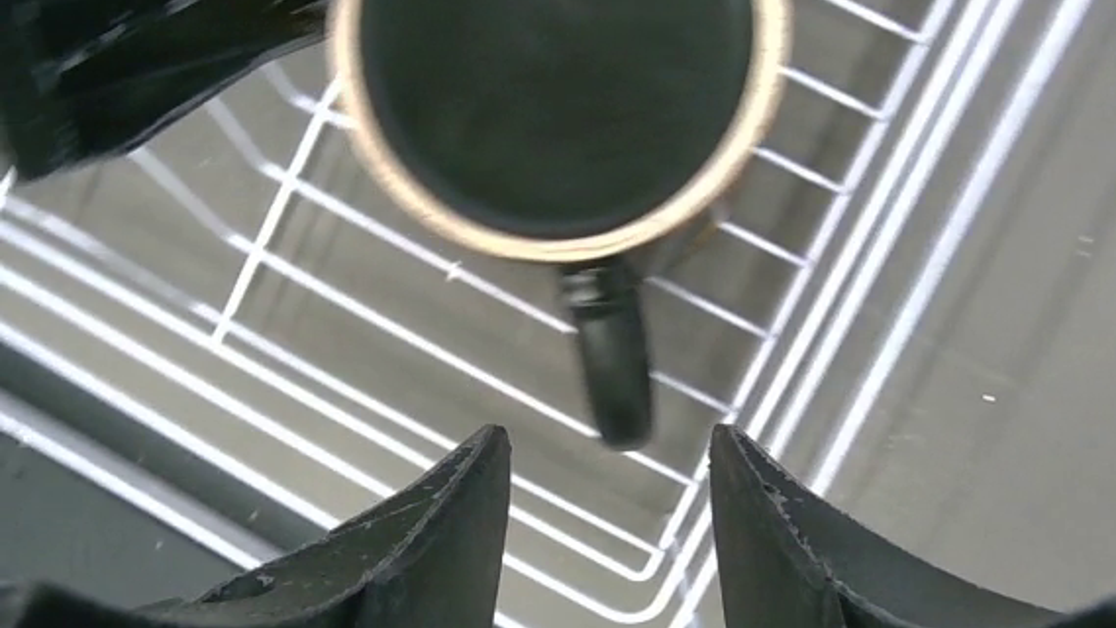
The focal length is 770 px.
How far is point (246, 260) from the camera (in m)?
0.33
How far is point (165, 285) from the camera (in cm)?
33.0
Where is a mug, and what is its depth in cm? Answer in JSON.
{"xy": [559, 30], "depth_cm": 17.1}
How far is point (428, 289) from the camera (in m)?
0.32
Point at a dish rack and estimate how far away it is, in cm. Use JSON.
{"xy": [177, 279], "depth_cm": 32.9}
